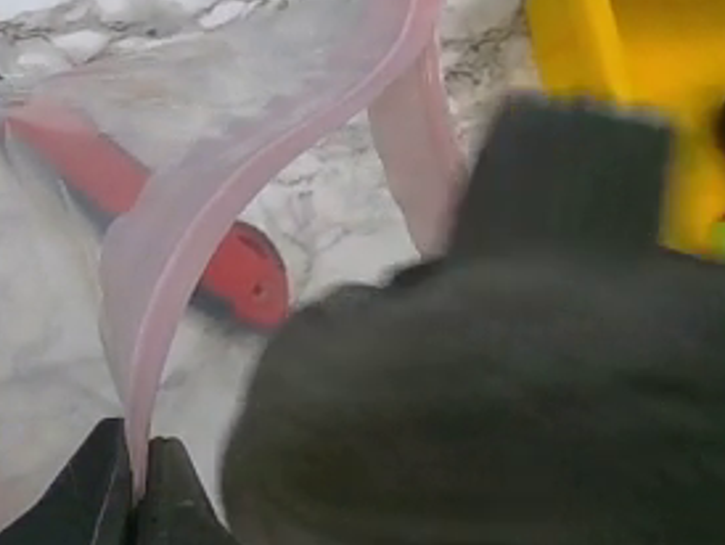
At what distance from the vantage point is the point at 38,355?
1.128 feet

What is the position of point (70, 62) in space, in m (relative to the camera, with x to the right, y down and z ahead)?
(-0.123, -0.089, 0.428)

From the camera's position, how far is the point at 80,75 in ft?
1.388

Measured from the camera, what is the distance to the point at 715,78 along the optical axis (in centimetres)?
57.0

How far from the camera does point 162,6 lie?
1.481 feet

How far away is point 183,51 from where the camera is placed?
0.445 meters

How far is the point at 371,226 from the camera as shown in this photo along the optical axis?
1.533 feet

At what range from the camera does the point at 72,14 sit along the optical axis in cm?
43.3

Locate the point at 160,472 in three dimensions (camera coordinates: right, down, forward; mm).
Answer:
(-24, 23, 119)

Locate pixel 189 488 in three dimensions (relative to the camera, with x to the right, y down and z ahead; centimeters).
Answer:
(-1.9, 2.4, 11.3)

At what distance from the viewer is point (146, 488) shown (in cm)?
11.3

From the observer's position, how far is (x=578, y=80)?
49.1cm
